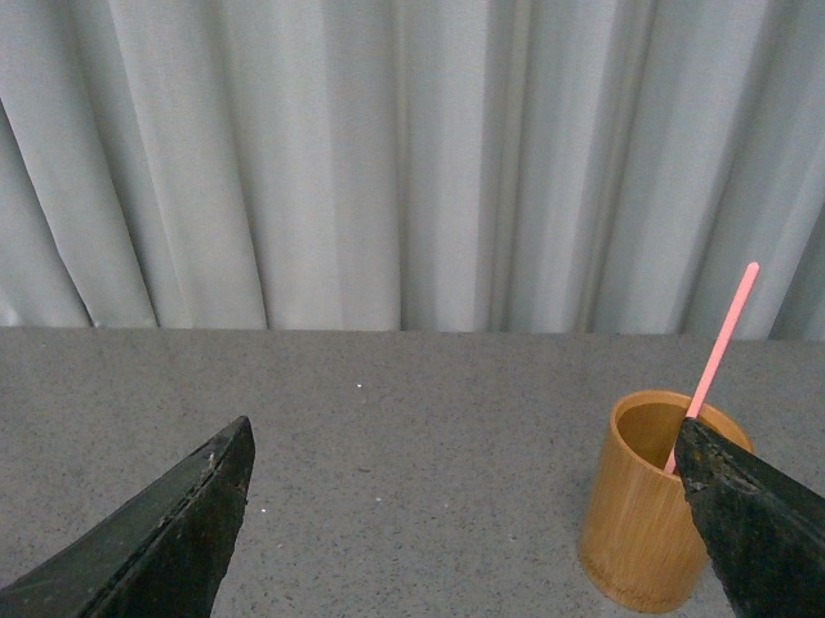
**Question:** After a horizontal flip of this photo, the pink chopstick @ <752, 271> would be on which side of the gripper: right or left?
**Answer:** left

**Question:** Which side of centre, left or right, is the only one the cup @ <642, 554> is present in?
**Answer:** right

